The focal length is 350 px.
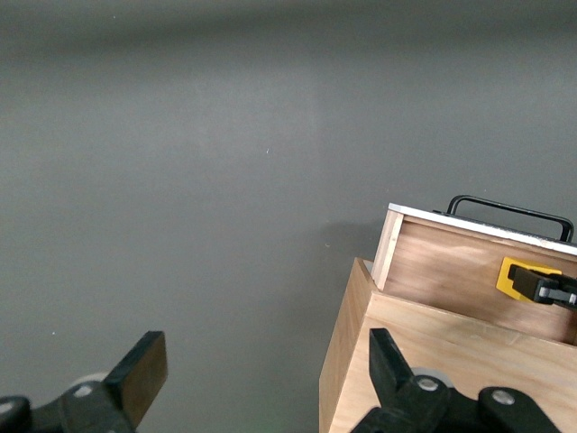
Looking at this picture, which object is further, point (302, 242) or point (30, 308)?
point (30, 308)

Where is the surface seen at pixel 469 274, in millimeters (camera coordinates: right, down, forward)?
(260, 79, 509)

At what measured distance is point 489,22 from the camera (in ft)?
1.905

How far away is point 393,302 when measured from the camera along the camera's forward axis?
1.430ft

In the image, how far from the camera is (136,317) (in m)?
0.698

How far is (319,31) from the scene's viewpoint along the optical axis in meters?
0.604

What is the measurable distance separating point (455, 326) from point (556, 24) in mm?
528

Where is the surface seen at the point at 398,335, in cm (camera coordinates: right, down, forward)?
(13.5, 14.5, 44.0)

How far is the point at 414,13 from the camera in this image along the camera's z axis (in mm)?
589

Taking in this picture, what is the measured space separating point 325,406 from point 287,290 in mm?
209

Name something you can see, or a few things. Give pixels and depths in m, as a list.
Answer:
- small yellow cube block (505, 275): 0.488 m

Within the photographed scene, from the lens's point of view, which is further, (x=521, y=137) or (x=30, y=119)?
(x=30, y=119)

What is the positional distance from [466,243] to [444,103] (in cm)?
25.6

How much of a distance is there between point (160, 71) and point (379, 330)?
64.5 centimetres

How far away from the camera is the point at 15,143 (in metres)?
0.674

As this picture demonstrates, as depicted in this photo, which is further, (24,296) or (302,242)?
(24,296)

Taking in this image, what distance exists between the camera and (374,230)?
639 millimetres

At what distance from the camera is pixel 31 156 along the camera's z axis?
2.212 feet
